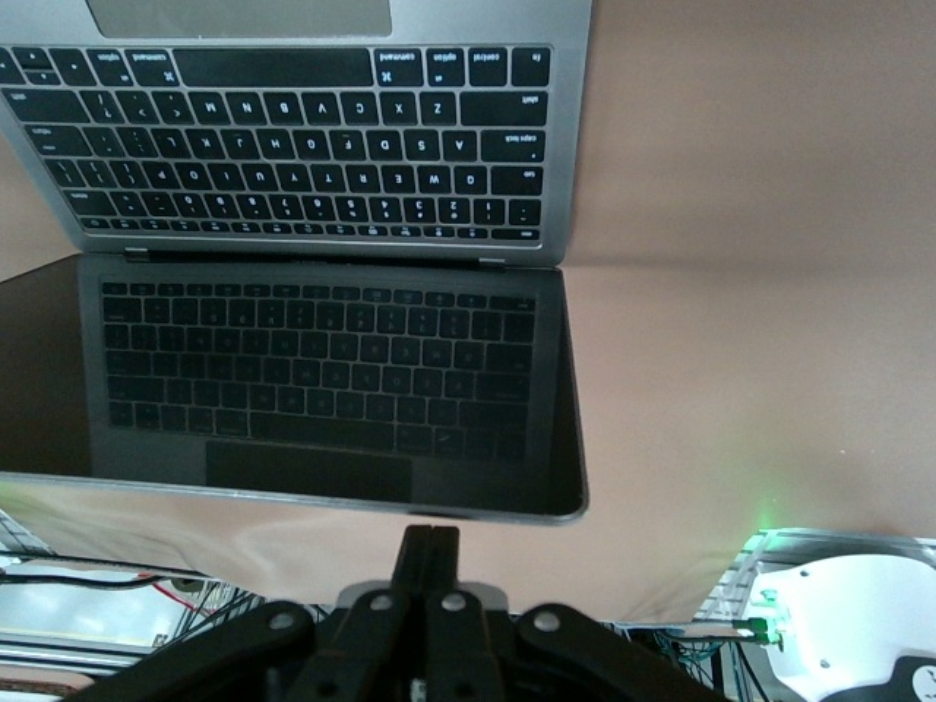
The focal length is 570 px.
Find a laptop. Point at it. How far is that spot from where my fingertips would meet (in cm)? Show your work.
Where the fingertips would meet: at (434, 559), depth ≈ 16.4 cm
Laptop: at (313, 196), depth ≈ 30.6 cm
Ahead = object depth - fingertip depth = 30.6 - 16.4 = 14.2 cm
Right of the fingertips ≈ -7.5 cm
Down from the fingertips ≈ -14.5 cm
Distance = √(ahead² + right² + down²) = √(14.2² + (-7.5)² + (-14.5)²) = 21.6 cm
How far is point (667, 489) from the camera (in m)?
0.48
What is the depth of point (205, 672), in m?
0.09
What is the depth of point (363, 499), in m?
0.16
